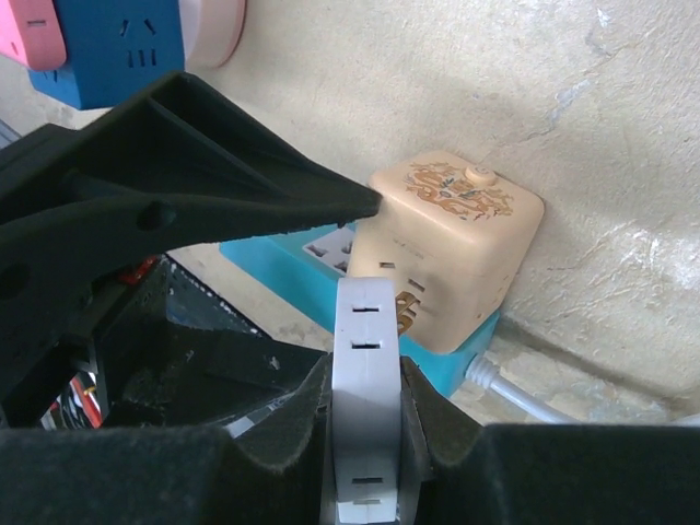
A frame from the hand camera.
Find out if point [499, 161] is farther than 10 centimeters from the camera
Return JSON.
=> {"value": true}
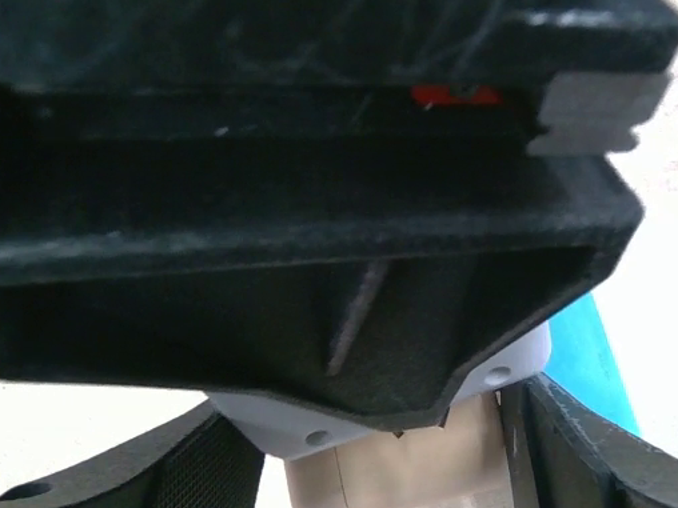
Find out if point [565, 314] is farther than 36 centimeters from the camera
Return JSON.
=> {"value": false}
